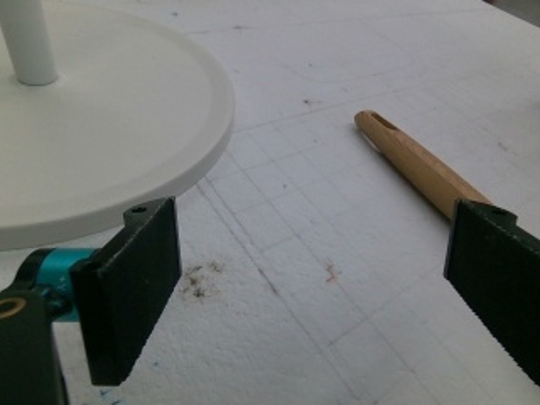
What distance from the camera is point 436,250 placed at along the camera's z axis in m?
0.179

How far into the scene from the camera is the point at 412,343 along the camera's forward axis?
143 millimetres

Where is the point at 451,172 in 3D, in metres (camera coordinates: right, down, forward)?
(0.099, -0.016, 0.196)

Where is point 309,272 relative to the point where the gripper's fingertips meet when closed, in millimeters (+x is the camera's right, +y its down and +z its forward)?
(5, 23, 44)

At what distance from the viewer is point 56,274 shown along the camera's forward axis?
7.5cm

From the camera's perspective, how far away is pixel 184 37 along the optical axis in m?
0.262

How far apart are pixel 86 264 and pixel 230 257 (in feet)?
0.296

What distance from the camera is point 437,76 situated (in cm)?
32.9

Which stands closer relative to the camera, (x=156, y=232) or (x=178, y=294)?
(x=156, y=232)

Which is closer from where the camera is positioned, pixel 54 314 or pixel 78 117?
pixel 54 314

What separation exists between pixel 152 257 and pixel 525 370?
3.31 inches

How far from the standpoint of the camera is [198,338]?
13.0cm

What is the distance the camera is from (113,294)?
7.0 cm

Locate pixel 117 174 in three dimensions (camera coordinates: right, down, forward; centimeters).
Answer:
(-6.7, -1.2, 16.2)

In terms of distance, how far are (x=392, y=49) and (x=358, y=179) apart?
0.212 metres

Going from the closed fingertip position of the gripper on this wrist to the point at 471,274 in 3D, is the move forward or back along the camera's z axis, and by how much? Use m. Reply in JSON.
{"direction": "back", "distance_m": 0.022}

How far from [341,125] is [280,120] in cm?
4.1

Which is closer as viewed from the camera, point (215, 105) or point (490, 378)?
point (490, 378)

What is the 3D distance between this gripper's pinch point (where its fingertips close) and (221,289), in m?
0.052

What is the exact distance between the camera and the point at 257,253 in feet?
0.524

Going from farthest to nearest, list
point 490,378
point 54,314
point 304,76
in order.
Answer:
point 304,76 → point 490,378 → point 54,314

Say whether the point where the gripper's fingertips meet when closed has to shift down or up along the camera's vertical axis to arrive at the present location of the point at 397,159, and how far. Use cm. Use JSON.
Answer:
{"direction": "up", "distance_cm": 3.3}

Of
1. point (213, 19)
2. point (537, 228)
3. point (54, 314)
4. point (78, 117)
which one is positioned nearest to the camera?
point (54, 314)

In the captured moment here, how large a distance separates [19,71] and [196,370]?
6.83 inches

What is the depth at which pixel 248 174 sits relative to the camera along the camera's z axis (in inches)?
7.60

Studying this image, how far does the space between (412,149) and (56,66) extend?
208mm

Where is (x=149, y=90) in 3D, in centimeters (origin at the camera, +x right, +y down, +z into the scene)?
(-6.9, -6.4, 21.1)
